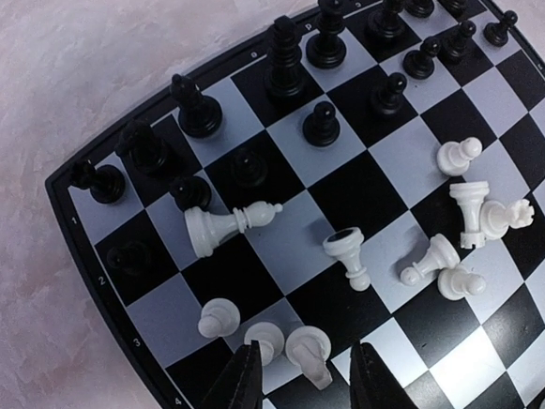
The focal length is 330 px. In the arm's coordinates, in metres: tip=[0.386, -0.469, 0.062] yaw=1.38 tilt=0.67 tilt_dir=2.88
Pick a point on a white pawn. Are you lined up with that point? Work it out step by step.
White pawn: at (455, 156)
Going straight down, the gripper lands at: (303, 349)
Gap right in the picture ≈ 0.068 m
Gap up in the picture ≈ 0.071 m
Picture right, in the arm's axes = (cos(yaw), sin(yaw)) = (cos(1.38), sin(1.38)) = (0.190, 0.982)
Picture up, in the arm's axes = (-sin(yaw), cos(yaw)) = (-0.982, 0.190)
Move = gap right × picture right + gap up × picture up = 0.068 × (0.190, 0.982) + 0.071 × (-0.982, 0.190) = (-0.057, 0.080) m
New position = tip + move = (0.386, -0.469) + (-0.057, 0.080) = (0.329, -0.389) m
Distance to move = √((-0.057)² + 0.080²) = 0.098 m
Lined up (within 0.02 m)? 0.098 ≥ 0.02, so no
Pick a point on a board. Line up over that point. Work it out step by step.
Board: at (486, 355)
Going straight down, the gripper lands at: (303, 349)
Gap right in the picture ≈ 0.086 m
Gap up in the picture ≈ -0.020 m
Picture right, in the arm's axes = (cos(yaw), sin(yaw)) = (cos(1.38), sin(1.38)) = (0.190, 0.982)
Picture up, in the arm's axes = (-sin(yaw), cos(yaw)) = (-0.982, 0.190)
Move = gap right × picture right + gap up × picture up = 0.086 × (0.190, 0.982) + (-0.020) × (-0.982, 0.190) = (0.036, 0.081) m
New position = tip + move = (0.386, -0.469) + (0.036, 0.081) = (0.422, -0.388) m
Distance to move = √(0.036² + 0.081²) = 0.089 m
Already lined up (within 0.02 m)? 0.089 ≥ 0.02, so no
